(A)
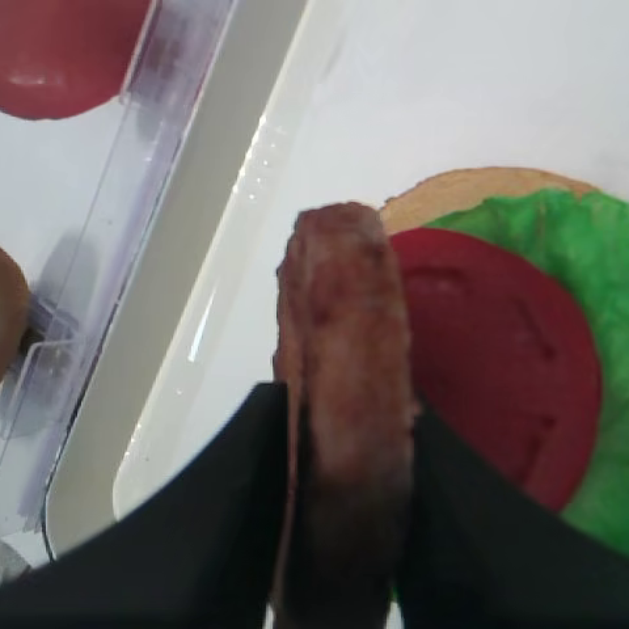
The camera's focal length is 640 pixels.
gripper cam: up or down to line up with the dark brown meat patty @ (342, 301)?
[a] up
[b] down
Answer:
a
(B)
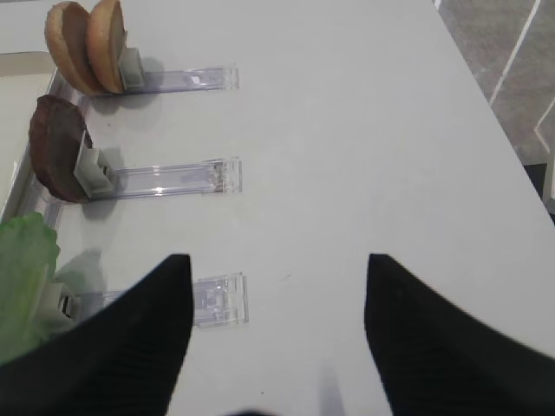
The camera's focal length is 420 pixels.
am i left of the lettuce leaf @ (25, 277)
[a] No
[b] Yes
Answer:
a
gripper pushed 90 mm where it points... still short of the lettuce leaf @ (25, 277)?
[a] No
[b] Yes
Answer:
b
